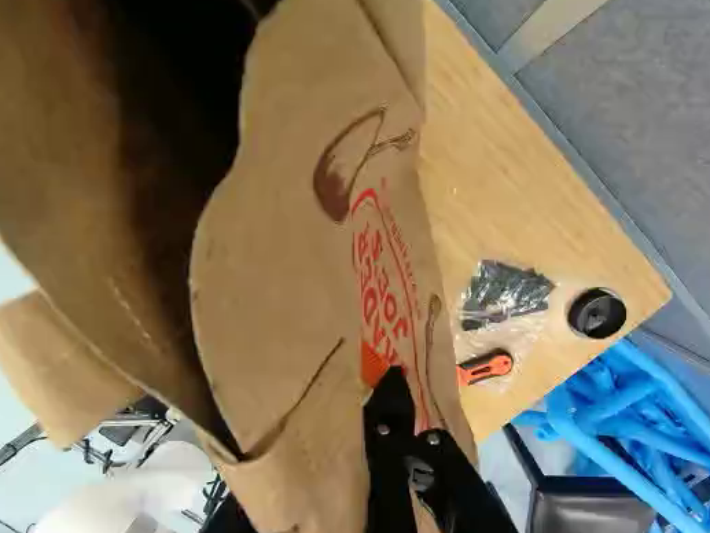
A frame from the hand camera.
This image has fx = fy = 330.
Input: What's the camera's distance to the spot at column 560, row 109? Give it in cm. Round it.
Output: 50 centimeters
Input: For this image, determine the depth of the spot at column 385, row 484. Give it in cm. Round it.
Output: 10 centimeters
Input: For this image, is the spot at column 705, row 422 less than 58 centimeters away from the camera? (Y/N)
Output: N
